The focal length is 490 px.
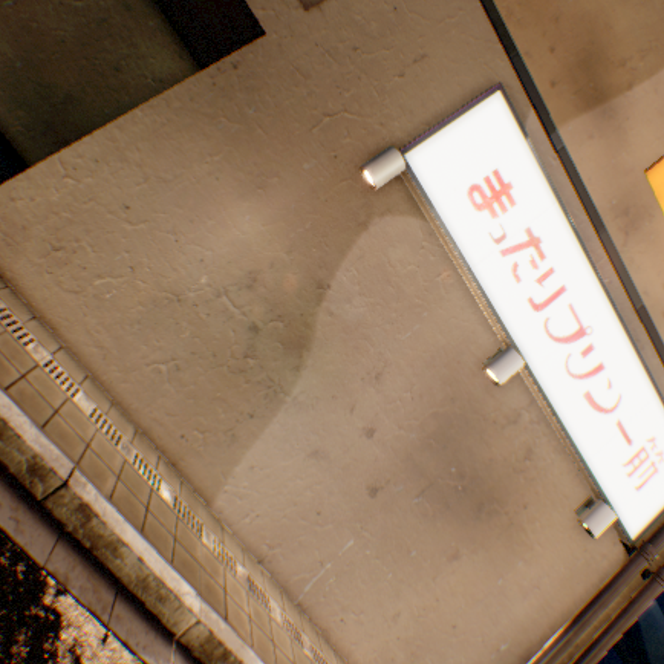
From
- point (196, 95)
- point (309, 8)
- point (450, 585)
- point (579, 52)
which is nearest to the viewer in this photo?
point (196, 95)

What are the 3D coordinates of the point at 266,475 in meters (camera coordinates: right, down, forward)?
(-0.67, 1.50, 5.59)

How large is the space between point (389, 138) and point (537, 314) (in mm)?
2755

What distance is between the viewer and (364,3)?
484 centimetres

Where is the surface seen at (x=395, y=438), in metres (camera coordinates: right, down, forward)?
(0.77, 1.21, 5.87)

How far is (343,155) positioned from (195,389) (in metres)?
2.88

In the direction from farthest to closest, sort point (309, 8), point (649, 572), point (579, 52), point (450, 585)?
1. point (649, 572)
2. point (450, 585)
3. point (579, 52)
4. point (309, 8)

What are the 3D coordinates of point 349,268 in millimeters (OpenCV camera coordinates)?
(213, -726, 5356)

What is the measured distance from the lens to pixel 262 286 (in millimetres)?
5183

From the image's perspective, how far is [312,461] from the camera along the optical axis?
568 centimetres

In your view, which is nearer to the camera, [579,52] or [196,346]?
[196,346]

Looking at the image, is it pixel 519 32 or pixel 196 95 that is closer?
pixel 196 95

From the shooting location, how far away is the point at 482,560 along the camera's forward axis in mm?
6492

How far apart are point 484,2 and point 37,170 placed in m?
4.99

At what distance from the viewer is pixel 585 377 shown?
6.10 m

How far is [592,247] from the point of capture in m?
6.05

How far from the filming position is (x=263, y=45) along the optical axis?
4714 mm

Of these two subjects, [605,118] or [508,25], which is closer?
[508,25]

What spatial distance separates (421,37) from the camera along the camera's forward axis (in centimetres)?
504

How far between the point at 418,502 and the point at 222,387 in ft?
9.04

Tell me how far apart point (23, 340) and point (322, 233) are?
9.13 feet

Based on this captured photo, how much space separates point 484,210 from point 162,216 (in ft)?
11.2

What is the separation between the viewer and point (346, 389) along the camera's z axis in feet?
18.4
